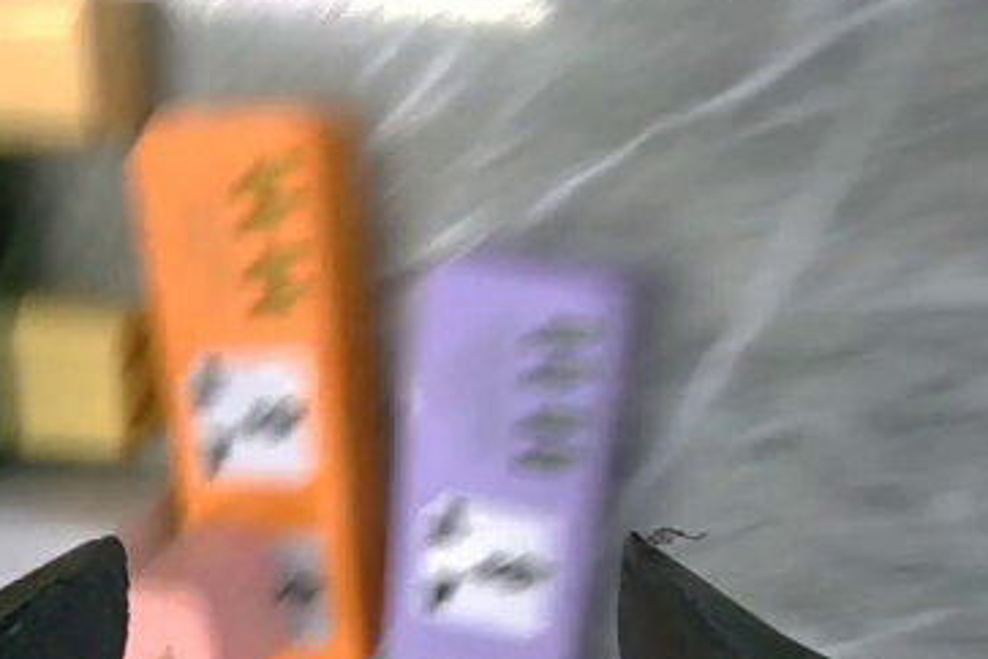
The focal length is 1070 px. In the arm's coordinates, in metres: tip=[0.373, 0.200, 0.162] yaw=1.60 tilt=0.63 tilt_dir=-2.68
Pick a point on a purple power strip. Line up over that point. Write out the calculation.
Purple power strip: pixel (513, 363)
Going straight down, the gripper lands at: (533, 362)
Error right in the image ≈ -0.005 m
Error up in the image ≈ 0.000 m
Image right, in the arm's axes = (cos(yaw), sin(yaw)) = (cos(1.60), sin(1.60)) = (-0.029, 1.000)
Image up, in the arm's axes = (-sin(yaw), cos(yaw)) = (-1.000, -0.029)
Move = error right · image right + error up · image up = -0.005 · (-0.029, 1.000) + 0.000 · (-1.000, -0.029) = (0.000, -0.005) m
New position = tip + move = (0.373, 0.200) + (0.000, -0.005) = (0.373, 0.195) m
Distance to move = √(0.000² + (-0.005)²) = 0.005 m
Lined up to begin with (within 0.02 m)? 0.005 < 0.02, so yes
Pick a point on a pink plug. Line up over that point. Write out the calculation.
Pink plug: pixel (205, 608)
Going straight down, the gripper lands at: (533, 362)
Error right in the image ≈ -0.069 m
Error up in the image ≈ -0.055 m
Image right, in the arm's axes = (cos(yaw), sin(yaw)) = (cos(1.60), sin(1.60)) = (-0.029, 1.000)
Image up, in the arm's axes = (-sin(yaw), cos(yaw)) = (-1.000, -0.029)
Move = error right · image right + error up · image up = -0.069 · (-0.029, 1.000) + (-0.055) · (-1.000, -0.029) = (0.057, -0.067) m
New position = tip + move = (0.373, 0.200) + (0.057, -0.067) = (0.430, 0.133) m
Distance to move = √(0.057² + (-0.067)²) = 0.088 m
Lined up to begin with (within 0.02 m)? 0.088 ≥ 0.02, so no
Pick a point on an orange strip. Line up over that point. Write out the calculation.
Orange strip: pixel (240, 191)
Going straight down, the gripper lands at: (533, 362)
Error right in the image ≈ -0.074 m
Error up in the image ≈ 0.039 m
Image right, in the arm's axes = (cos(yaw), sin(yaw)) = (cos(1.60), sin(1.60)) = (-0.029, 1.000)
Image up, in the arm's axes = (-sin(yaw), cos(yaw)) = (-1.000, -0.029)
Move = error right · image right + error up · image up = -0.074 · (-0.029, 1.000) + 0.039 · (-1.000, -0.029) = (-0.037, -0.075) m
New position = tip + move = (0.373, 0.200) + (-0.037, -0.075) = (0.336, 0.125) m
Distance to move = √((-0.037)² + (-0.075)²) = 0.084 m
Lined up to begin with (within 0.02 m)? 0.084 ≥ 0.02, so no
